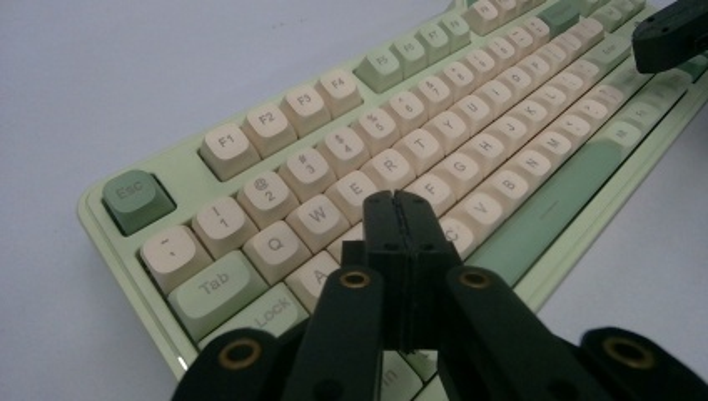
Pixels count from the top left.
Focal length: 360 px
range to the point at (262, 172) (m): 0.14
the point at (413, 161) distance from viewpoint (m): 0.16
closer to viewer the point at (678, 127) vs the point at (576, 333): point at (576, 333)
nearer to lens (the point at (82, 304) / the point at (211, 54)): point at (82, 304)
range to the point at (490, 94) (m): 0.18
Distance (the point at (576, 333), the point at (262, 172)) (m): 0.14
